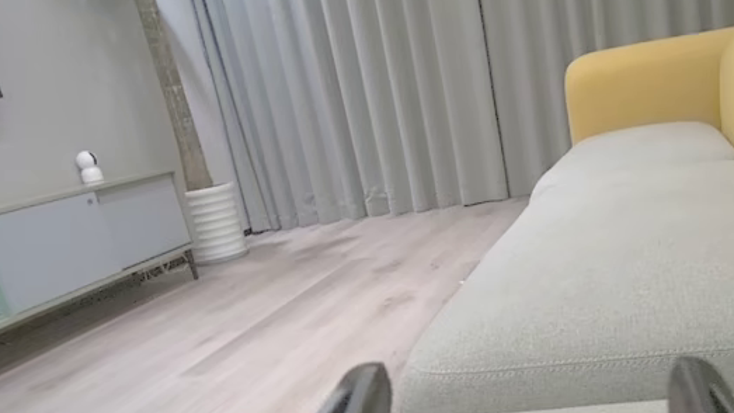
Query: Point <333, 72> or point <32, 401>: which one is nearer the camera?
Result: Point <32, 401>
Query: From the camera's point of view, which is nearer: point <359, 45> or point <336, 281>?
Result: Point <336, 281>
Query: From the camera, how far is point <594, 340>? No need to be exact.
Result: 0.7 meters
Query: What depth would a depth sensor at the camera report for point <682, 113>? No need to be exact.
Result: 2.7 meters
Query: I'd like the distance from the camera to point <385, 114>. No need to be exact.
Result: 4.1 meters
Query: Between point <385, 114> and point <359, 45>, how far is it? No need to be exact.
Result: 0.4 meters
